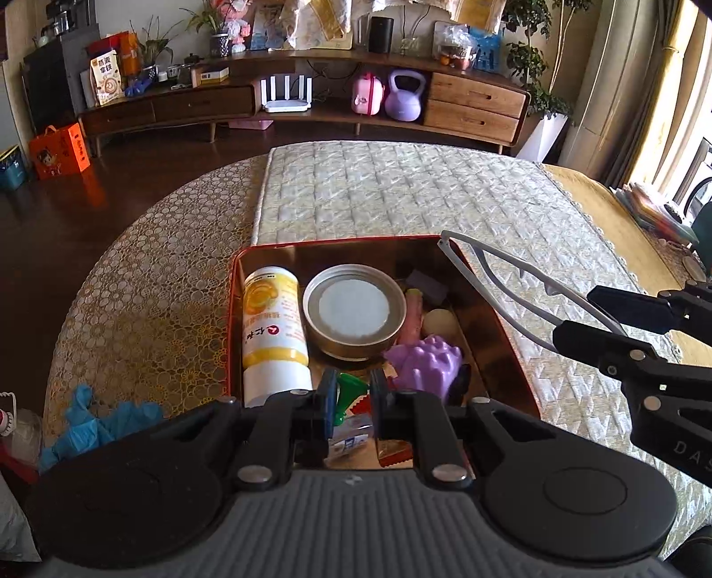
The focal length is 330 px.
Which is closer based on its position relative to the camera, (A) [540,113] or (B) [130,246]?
(B) [130,246]

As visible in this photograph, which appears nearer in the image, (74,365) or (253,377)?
(253,377)

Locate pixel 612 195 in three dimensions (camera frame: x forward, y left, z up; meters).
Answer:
(0.541, -0.573, 0.222)

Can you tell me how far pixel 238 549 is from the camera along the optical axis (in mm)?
40

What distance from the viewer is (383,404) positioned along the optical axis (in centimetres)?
10.5

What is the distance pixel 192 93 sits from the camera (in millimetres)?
1301

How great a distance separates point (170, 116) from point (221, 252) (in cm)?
160.3

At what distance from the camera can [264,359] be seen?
200mm

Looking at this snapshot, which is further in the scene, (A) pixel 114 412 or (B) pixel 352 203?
(B) pixel 352 203

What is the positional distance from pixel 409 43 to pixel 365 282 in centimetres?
181.9

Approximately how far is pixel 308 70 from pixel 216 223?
1611mm

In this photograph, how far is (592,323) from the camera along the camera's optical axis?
0.307 meters

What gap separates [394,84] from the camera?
1376mm

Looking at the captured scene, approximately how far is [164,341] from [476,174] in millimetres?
498

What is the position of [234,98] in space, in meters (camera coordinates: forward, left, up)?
(1.354, 0.579, 0.976)

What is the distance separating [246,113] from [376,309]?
1595 mm

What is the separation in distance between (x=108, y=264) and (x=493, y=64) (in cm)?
200.6

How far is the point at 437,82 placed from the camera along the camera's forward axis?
51.12 inches

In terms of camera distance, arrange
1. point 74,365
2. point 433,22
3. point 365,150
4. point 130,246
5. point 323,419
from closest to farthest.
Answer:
1. point 323,419
2. point 74,365
3. point 130,246
4. point 365,150
5. point 433,22

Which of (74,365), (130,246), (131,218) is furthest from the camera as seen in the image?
(131,218)

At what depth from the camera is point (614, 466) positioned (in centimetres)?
4.8

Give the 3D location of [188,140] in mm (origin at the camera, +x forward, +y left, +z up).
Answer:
(1576, 927, 883)

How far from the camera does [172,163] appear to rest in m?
1.422
